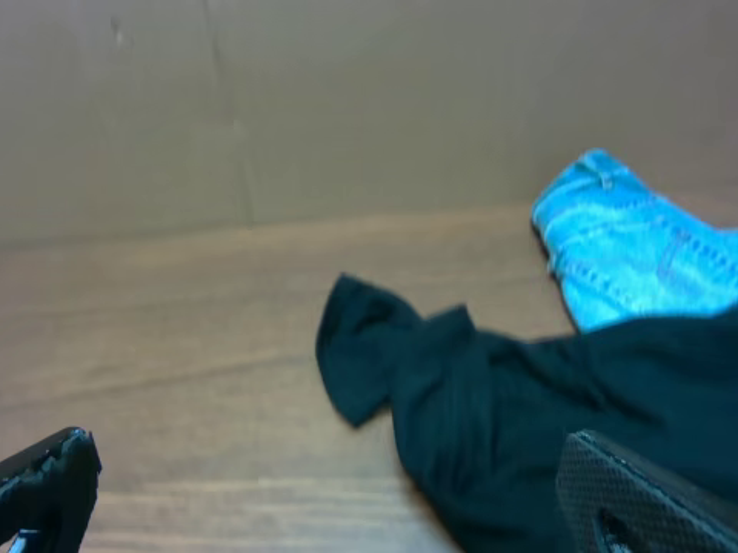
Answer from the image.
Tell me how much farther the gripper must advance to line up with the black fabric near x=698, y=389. Approximately 17.7 cm.
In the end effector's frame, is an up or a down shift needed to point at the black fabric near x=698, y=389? Go down.
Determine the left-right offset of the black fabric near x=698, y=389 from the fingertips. Maybe 22.7 cm to the right.
